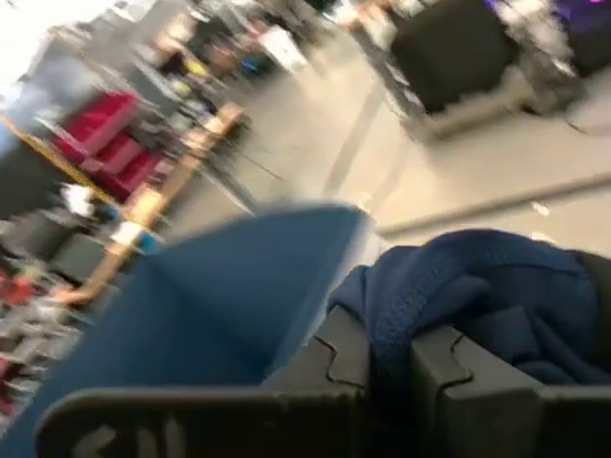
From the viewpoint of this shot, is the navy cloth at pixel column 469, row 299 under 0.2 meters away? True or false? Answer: True.
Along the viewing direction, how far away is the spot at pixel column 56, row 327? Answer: Around 2.16 meters.
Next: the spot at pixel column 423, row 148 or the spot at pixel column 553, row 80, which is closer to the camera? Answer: The spot at pixel column 553, row 80.
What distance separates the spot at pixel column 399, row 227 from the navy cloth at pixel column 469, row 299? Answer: Around 2.26 meters.
